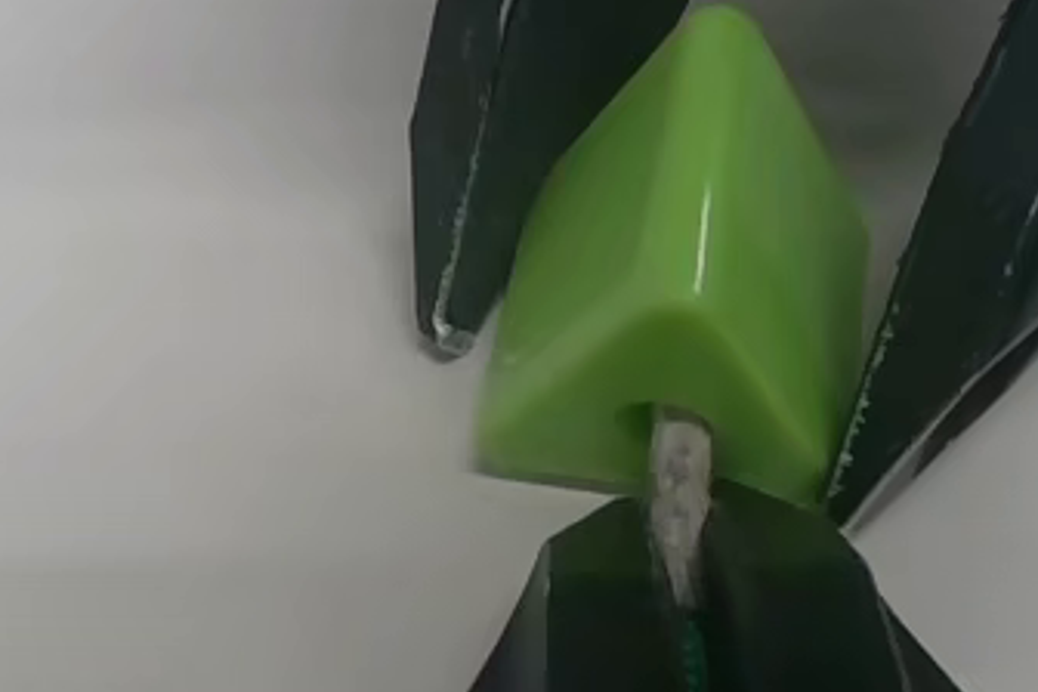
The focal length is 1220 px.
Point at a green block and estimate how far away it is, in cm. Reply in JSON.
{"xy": [693, 254], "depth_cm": 9.1}
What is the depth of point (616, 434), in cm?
9.7
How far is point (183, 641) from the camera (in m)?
0.100
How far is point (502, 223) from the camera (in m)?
0.109
